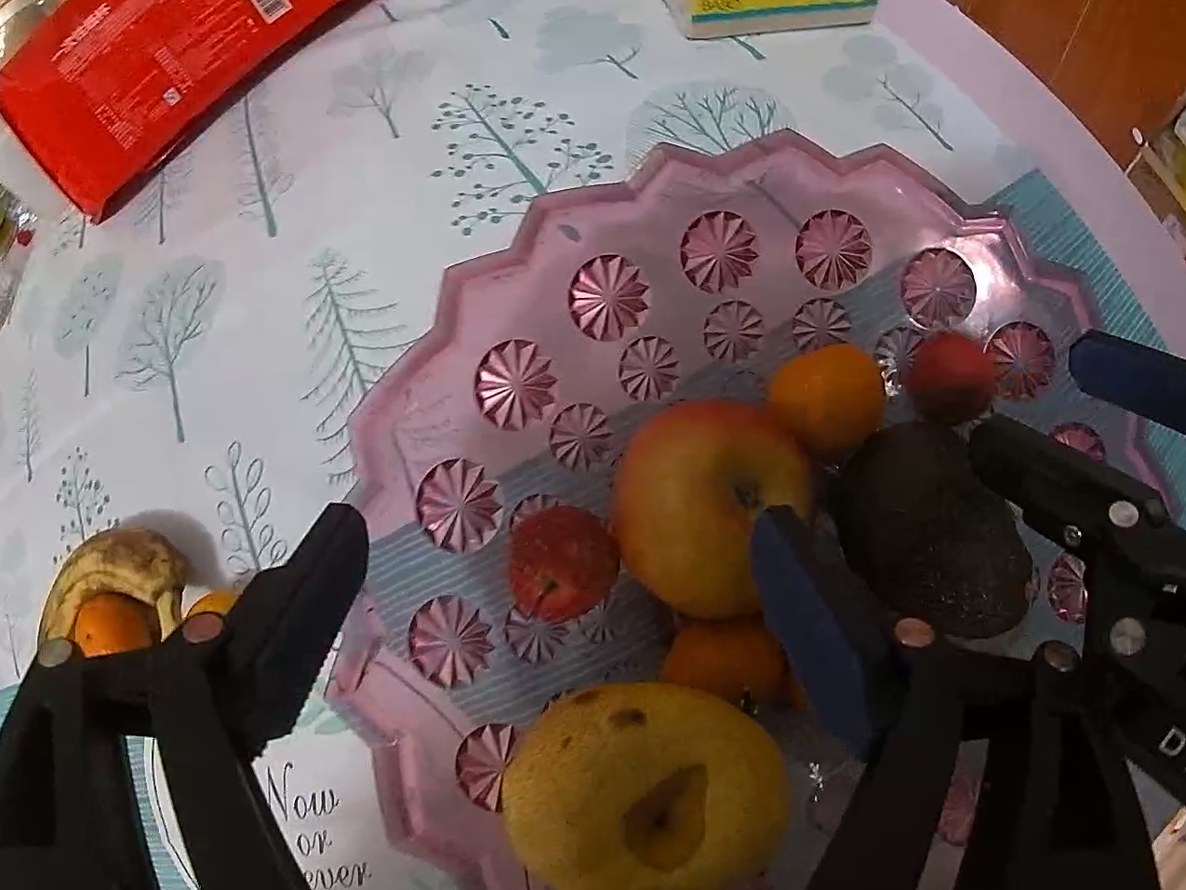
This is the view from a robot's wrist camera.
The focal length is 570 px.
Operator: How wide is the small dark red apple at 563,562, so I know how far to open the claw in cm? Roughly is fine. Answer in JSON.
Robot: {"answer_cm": 3}
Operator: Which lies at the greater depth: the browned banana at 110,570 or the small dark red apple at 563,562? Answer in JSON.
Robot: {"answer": "browned banana"}
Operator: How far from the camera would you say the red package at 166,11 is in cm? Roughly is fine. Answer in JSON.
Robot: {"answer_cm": 28}
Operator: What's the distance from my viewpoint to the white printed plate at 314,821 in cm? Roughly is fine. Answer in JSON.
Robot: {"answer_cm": 17}
